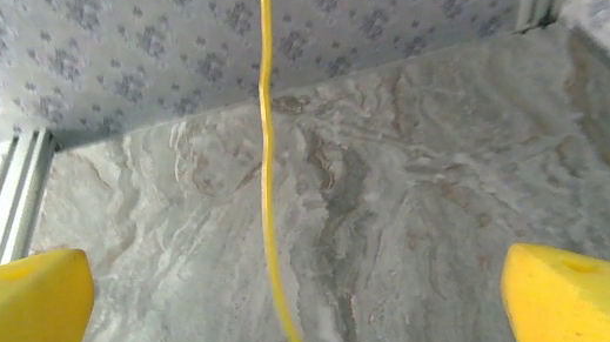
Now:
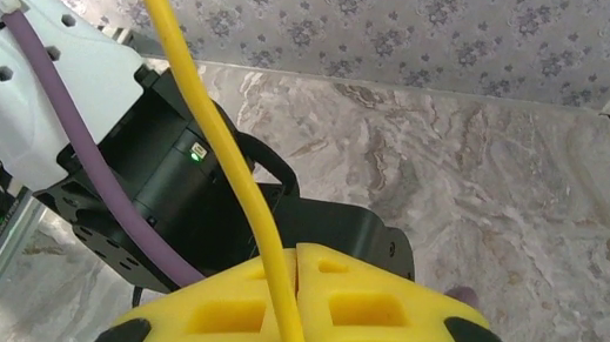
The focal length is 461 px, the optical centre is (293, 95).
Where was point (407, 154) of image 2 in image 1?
[346, 143]
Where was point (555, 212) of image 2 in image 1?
[500, 141]
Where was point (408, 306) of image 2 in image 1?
on the gripper
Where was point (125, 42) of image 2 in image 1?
[44, 144]
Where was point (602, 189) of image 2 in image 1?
[535, 102]
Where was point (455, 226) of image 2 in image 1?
[413, 193]
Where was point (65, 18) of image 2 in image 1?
moved
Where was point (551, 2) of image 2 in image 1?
out of view
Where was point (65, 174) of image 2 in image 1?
moved
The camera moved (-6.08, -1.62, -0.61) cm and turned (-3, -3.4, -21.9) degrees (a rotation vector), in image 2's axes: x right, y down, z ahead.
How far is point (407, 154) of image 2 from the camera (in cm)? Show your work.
Match in image 1: (346, 143)
Lens distortion: small
With the camera's turn undone = (346, 143) rotated by (3, 3.4, 21.9) degrees = (356, 141)
Shift in x = 356 − 407 = -51 px
Pixels from centre = 356 − 293 = 63 px
Depth = (focal length × move right − pixels from centre × move ahead) ÷ shift = (461 × (-6.08) − 63 × (-0.61)) ÷ (-51) = (-2802.88 − (-38.43)) ÷ (-51) = -2764.45 ÷ (-51) = 54.2 cm
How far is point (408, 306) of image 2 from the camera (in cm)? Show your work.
Match in image 1: it moves with the camera, so can't triangulate
Depth by eye ≈ 6.7 cm
